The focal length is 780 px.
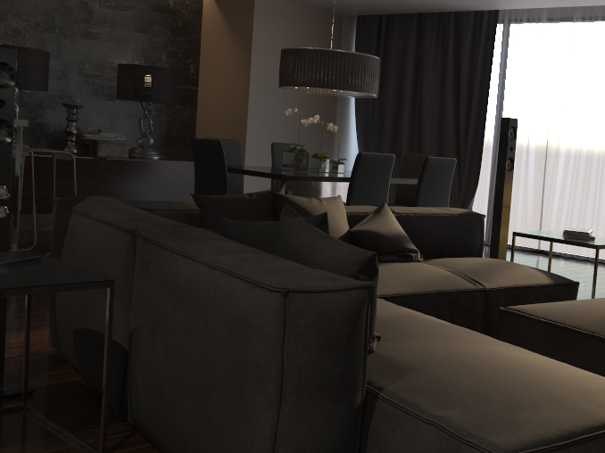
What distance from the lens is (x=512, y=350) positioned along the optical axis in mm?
2465

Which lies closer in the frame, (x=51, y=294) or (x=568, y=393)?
(x=568, y=393)

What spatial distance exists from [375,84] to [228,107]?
289 centimetres

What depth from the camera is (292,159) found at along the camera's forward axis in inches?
246

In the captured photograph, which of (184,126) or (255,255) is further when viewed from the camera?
(184,126)

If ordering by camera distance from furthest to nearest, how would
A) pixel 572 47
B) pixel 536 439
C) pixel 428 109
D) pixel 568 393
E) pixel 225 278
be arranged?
pixel 428 109
pixel 572 47
pixel 225 278
pixel 568 393
pixel 536 439

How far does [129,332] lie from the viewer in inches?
109

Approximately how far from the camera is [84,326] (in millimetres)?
3116

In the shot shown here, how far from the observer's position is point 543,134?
7968 millimetres

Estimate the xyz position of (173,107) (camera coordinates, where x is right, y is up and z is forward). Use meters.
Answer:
(-1.40, 1.33, 9.10)

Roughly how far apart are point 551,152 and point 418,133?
167 centimetres

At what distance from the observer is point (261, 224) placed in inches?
109

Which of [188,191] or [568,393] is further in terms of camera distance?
[188,191]

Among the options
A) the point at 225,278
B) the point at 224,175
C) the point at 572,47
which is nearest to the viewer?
the point at 225,278

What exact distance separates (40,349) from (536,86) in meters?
5.89

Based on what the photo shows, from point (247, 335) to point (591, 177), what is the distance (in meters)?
6.38

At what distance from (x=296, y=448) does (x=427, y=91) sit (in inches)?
285

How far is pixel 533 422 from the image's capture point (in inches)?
72.1

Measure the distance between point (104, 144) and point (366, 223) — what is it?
479 cm

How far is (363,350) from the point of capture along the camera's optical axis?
204 cm

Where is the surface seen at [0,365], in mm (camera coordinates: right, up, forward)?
(-1098, -511, 3186)

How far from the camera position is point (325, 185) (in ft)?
21.2

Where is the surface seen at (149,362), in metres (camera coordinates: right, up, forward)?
(-0.45, -0.41, 2.51)
